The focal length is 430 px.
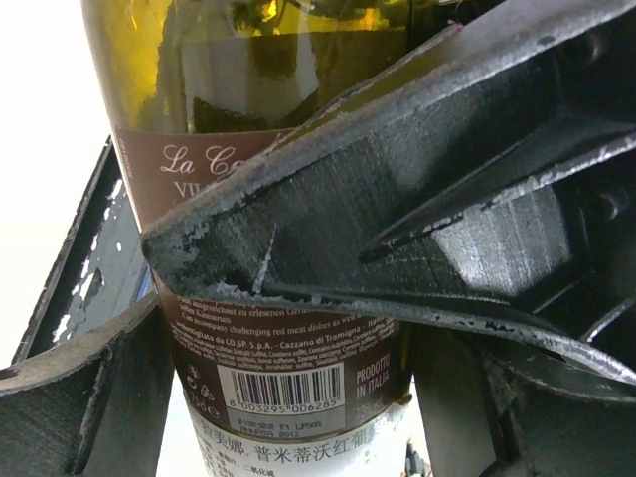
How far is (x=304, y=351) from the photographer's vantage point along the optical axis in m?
0.088

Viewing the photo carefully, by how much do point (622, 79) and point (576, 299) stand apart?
4.5cm

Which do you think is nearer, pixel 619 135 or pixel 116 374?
pixel 619 135

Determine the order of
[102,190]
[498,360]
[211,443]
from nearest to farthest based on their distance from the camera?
[498,360], [211,443], [102,190]

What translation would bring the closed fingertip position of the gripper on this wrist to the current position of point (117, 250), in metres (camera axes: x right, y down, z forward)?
(-0.129, -0.011, 0.136)

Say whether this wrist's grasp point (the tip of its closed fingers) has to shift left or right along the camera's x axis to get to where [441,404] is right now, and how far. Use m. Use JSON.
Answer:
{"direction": "right", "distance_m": 0.039}

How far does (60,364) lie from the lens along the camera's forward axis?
77 mm

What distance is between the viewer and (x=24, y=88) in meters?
0.201

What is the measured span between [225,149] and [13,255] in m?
0.193

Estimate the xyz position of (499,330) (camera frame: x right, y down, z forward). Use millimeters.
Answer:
(34, 17, 82)

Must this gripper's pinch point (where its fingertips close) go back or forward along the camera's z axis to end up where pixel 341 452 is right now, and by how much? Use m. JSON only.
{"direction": "back", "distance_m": 0.041}

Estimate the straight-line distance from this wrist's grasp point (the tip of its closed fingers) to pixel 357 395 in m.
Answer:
0.055

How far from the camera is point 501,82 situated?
6.8cm

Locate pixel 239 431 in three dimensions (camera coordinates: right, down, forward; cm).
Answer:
(-1.9, 4.7, 10.3)

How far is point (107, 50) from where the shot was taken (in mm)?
74

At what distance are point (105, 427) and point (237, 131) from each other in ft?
0.207

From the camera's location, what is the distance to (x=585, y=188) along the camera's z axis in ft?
0.260

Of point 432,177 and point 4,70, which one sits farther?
point 4,70

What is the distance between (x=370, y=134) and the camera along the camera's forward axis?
0.208 ft

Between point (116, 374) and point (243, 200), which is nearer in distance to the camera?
point (243, 200)

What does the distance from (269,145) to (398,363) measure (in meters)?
0.064

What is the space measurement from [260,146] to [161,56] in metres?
0.022

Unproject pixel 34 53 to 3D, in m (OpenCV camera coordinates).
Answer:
(-0.142, -0.093, 0.205)

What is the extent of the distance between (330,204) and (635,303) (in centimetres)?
6.6

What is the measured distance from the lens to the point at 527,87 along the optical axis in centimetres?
6.9

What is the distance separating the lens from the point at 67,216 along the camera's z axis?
0.784 ft

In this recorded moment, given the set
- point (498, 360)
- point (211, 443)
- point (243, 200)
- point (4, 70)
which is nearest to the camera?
point (243, 200)
